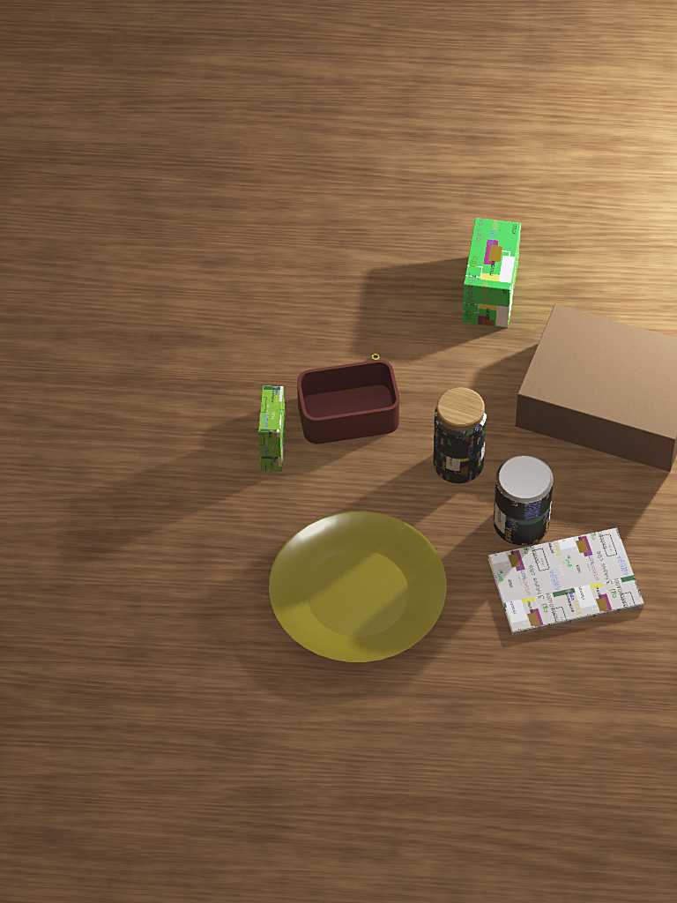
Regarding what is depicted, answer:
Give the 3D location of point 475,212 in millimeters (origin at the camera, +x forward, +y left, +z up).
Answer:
(3828, -197, 345)

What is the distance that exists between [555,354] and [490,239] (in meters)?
0.210

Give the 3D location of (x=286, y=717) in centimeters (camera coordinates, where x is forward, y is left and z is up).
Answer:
(336.3, 6.5, -33.6)

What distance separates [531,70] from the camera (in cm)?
398.1

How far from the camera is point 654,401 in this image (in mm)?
3538

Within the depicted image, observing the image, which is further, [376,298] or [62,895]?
[376,298]

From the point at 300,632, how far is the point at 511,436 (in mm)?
425

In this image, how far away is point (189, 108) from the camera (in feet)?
12.957

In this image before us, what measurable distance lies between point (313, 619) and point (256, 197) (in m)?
0.721

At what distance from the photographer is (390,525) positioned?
137.85 inches

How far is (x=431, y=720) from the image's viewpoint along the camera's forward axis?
335.7 centimetres

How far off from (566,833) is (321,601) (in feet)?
1.475

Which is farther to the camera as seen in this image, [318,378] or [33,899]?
[318,378]

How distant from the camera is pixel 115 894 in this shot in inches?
127.08

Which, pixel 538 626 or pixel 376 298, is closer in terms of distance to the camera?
pixel 538 626

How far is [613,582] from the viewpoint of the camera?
3.458 m

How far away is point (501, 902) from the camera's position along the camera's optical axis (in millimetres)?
3214

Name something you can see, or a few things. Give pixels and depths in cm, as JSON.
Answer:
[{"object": "box", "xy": [491, 272], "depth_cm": 365.4}, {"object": "bin", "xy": [348, 401], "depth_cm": 363.7}]
